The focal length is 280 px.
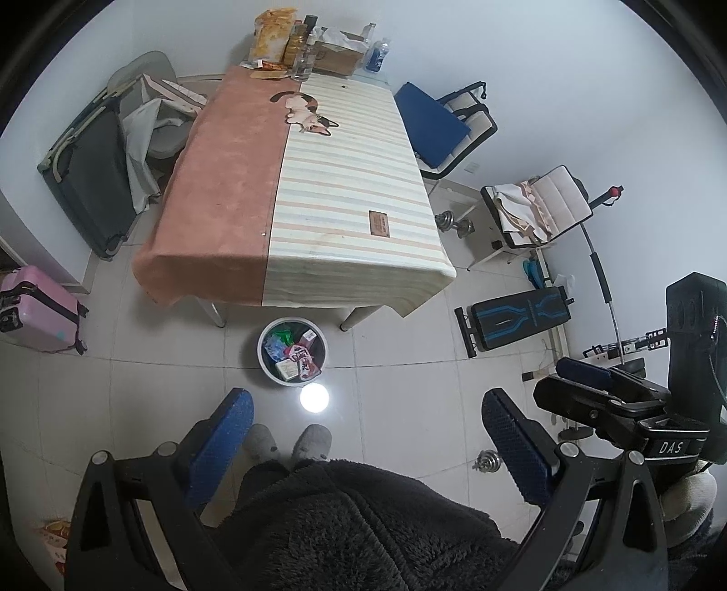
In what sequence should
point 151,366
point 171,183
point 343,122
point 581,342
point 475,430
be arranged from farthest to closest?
point 581,342 → point 475,430 → point 151,366 → point 343,122 → point 171,183

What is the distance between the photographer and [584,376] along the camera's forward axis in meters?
0.179

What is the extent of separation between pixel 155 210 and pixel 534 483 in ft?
5.488

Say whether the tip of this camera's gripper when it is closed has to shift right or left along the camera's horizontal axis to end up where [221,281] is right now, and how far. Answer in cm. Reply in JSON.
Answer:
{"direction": "left", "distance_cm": 33.2}

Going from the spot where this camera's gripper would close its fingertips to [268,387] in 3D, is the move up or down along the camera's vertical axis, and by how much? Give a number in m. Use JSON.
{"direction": "down", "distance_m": 0.286}

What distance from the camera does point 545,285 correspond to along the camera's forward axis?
6.266ft

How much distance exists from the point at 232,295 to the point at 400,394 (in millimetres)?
913

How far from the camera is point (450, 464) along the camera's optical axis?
4.072 ft

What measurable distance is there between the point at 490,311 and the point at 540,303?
46.1cm

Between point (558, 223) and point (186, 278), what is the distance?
189.5 centimetres

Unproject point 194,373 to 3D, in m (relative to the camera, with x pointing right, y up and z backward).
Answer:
(-0.710, -0.261, -0.976)

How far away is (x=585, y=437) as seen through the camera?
54.26 inches

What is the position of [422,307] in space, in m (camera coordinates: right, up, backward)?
(0.307, 0.017, -1.497)

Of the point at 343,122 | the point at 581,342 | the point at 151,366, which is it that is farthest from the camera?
the point at 581,342

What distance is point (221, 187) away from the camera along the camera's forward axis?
531mm

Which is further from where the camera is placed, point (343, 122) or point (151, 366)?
point (151, 366)

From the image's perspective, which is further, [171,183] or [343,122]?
[343,122]

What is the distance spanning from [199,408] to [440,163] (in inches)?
62.51

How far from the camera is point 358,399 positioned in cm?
120.1

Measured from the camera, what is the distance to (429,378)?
136.3 cm

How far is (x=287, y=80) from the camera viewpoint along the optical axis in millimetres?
759

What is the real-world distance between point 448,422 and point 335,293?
0.999 m

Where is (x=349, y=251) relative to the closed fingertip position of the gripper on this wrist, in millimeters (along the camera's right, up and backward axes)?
(-35, 160, -459)

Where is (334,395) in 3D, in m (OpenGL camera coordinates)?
(-0.137, -0.369, -1.168)

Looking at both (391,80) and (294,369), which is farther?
(391,80)

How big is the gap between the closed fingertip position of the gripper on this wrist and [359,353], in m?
1.158

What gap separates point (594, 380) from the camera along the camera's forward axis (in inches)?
6.64
